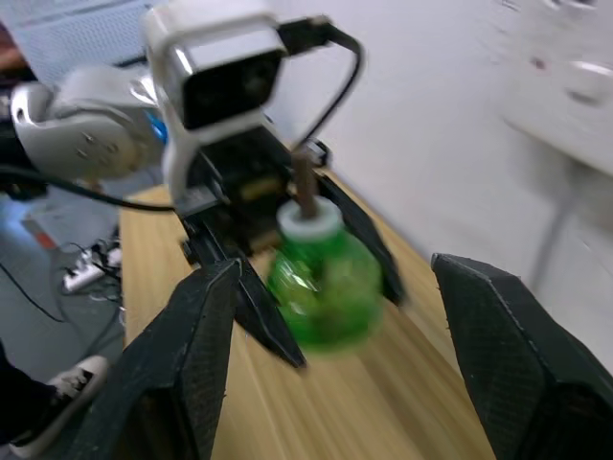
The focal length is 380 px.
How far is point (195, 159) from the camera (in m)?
0.170
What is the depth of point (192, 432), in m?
0.063
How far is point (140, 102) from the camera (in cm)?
20.2
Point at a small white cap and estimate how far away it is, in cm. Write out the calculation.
Pixel: (327, 224)
Edge pixels: (279, 224), (341, 215)
Apparent size = sqrt((341 - 279)**2 + (224 - 215)**2) = 63 px
Actual size ~ 2.1 cm
Distance from the camera = focal length * actual size / apparent size = 380 * 2.1 / 63 = 12.7 cm
